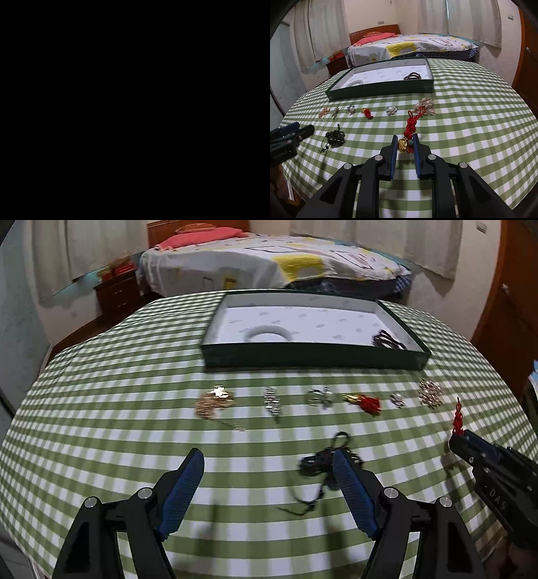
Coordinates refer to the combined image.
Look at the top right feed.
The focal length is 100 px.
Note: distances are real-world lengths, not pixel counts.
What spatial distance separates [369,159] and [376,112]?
143mm

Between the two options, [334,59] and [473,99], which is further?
[334,59]

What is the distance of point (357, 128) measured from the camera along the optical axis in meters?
0.182

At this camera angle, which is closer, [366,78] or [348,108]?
[348,108]

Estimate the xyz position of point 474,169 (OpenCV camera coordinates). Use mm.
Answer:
(96, 79, 101)

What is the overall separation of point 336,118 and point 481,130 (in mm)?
309

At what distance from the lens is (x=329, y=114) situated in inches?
8.88

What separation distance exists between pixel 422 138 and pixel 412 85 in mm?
126

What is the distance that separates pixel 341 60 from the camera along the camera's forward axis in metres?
1.643

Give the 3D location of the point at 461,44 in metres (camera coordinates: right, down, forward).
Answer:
(0.685, -0.833, 0.920)

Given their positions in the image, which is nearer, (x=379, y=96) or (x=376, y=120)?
(x=376, y=120)

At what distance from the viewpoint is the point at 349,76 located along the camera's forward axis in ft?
1.259

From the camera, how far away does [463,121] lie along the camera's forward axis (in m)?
0.166

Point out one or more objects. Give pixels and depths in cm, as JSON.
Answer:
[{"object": "red charm", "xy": [411, 125], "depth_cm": 12.9}]

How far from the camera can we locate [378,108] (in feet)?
0.715

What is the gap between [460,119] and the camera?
6.68 inches

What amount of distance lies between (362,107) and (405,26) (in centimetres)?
286.0

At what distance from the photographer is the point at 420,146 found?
0.319 ft
